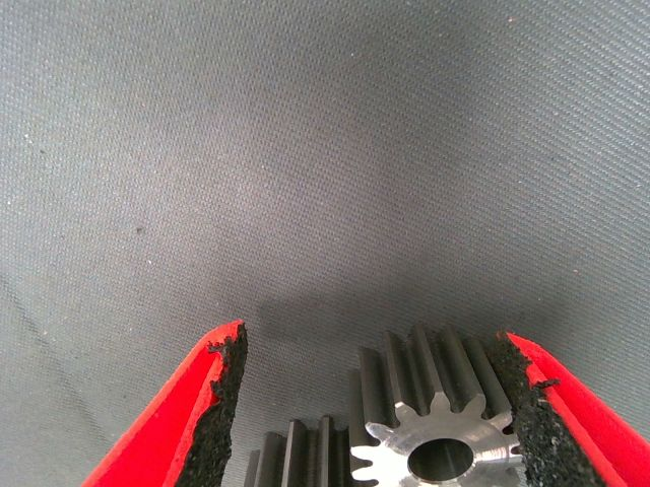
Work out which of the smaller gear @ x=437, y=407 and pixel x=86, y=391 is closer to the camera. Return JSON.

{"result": "smaller gear @ x=437, y=407"}

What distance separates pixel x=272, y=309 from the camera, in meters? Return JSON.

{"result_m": 0.103}

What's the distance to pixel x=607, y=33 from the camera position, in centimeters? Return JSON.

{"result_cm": 7.7}

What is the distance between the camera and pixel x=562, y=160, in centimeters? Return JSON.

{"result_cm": 8.7}

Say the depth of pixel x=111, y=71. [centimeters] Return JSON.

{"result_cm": 7.9}

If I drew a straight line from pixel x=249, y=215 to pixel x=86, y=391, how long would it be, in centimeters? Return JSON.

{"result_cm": 7.6}

